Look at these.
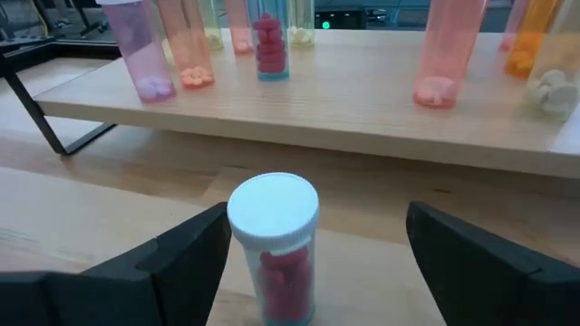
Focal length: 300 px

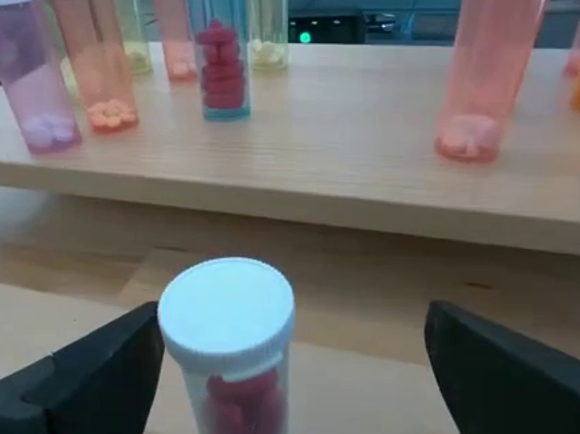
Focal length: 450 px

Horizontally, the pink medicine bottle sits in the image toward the right.
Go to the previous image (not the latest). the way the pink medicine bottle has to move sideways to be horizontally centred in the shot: left.
